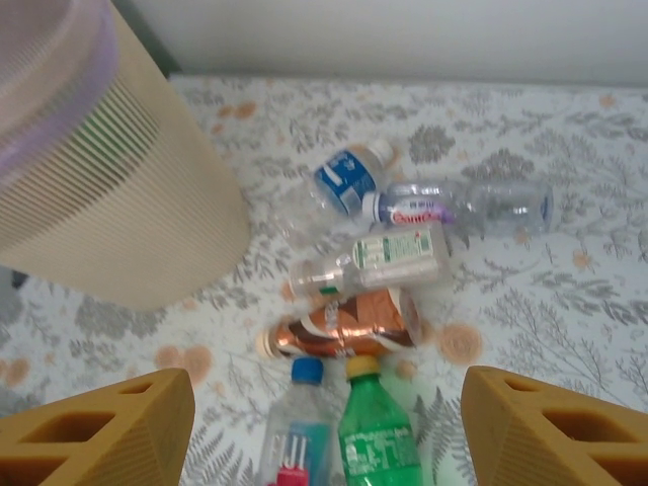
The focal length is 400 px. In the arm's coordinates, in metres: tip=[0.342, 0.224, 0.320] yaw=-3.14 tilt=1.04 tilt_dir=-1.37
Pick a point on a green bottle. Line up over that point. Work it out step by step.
Green bottle: at (375, 430)
Where the gripper would land: (439, 455)
Gap right in the image ≈ -0.042 m
Gap up in the image ≈ 0.015 m
Image right, in the arm's axes = (cos(yaw), sin(yaw)) = (cos(-3.14), sin(-3.14)) = (-1.000, -0.002)
Image up, in the arm's axes = (-sin(yaw), cos(yaw)) = (0.002, -1.000)
Move = gap right · image right + gap up · image up = -0.042 · (-1.000, -0.002) + 0.015 · (0.002, -1.000) = (0.042, -0.015) m
Goal = tip + move = (0.342, 0.224) + (0.042, -0.015) = (0.384, 0.209) m
Length of the move = √(0.042² + (-0.015)²) = 0.045 m
Already lined up (within 0.02 m)? 0.045 ≥ 0.02, so no
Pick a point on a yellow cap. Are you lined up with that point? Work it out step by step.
Yellow cap: at (358, 365)
Where the gripper would land: (439, 455)
Gap right in the image ≈ -0.055 m
Gap up in the image ≈ 0.070 m
Image right, in the arm's axes = (cos(yaw), sin(yaw)) = (cos(-3.14), sin(-3.14)) = (-1.000, -0.002)
Image up, in the arm's axes = (-sin(yaw), cos(yaw)) = (0.002, -1.000)
Move = gap right · image right + gap up · image up = -0.055 · (-1.000, -0.002) + 0.070 · (0.002, -1.000) = (0.055, -0.070) m
Goal = tip + move = (0.342, 0.224) + (0.055, -0.070) = (0.397, 0.154) m
Length of the move = √(0.055² + (-0.070)²) = 0.089 m
Lined up (within 0.02 m)? 0.089 ≥ 0.02, so no
